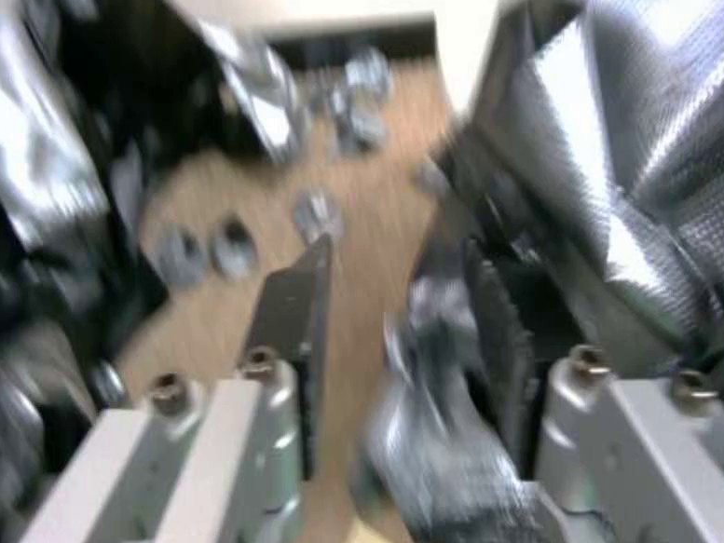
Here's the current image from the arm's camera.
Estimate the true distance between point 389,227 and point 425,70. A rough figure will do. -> 191 millimeters
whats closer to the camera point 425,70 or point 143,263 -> point 143,263
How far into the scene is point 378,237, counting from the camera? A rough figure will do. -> 471 millimeters
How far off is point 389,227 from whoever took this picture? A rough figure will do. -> 477 millimeters
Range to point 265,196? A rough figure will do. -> 492 millimeters
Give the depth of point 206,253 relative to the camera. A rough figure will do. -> 462 millimeters
